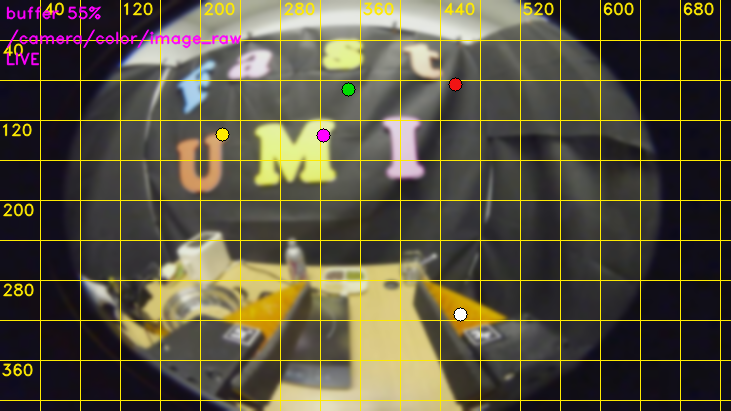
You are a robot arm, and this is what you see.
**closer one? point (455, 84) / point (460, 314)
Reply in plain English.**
point (460, 314)

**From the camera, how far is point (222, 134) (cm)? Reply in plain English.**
I'd say 69.9 cm.

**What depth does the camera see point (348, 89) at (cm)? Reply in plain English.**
75.5 cm from the camera.

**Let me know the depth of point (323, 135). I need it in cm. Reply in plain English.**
Point (323, 135) sits about 78.7 cm away.

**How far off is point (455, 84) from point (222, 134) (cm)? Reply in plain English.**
Around 114.3 cm.

